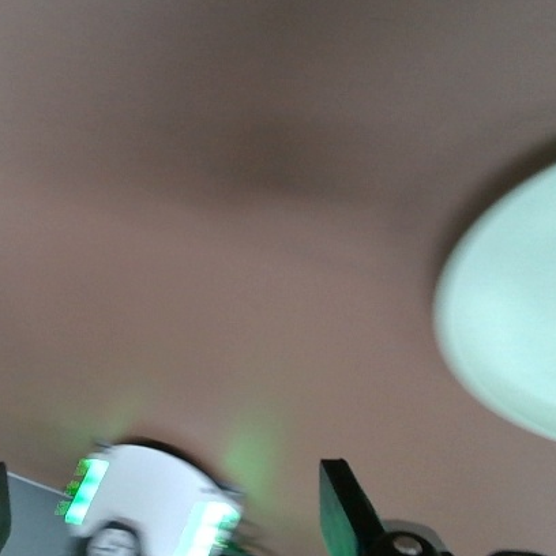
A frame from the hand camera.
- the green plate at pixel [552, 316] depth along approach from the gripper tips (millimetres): 146
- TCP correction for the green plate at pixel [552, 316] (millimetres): right by 221 and up by 19
